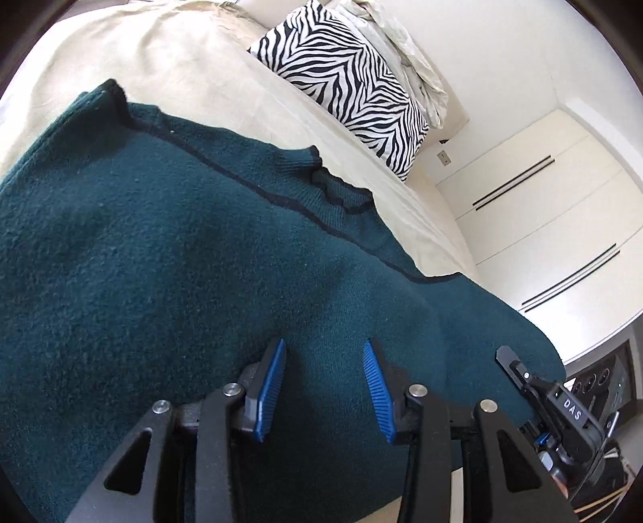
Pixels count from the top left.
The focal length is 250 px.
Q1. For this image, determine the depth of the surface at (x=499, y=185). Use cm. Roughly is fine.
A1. Close to 171 centimeters.

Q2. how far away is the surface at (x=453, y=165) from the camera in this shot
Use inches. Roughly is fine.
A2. That's 80 inches.

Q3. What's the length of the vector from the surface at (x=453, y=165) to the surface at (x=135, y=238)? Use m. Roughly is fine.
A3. It's about 2.64 meters.

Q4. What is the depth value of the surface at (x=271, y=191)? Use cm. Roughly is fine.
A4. It's roughly 18 centimeters from the lens.

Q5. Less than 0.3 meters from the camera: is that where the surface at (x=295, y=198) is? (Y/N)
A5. Y

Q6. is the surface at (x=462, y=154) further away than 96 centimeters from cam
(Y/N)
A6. Y

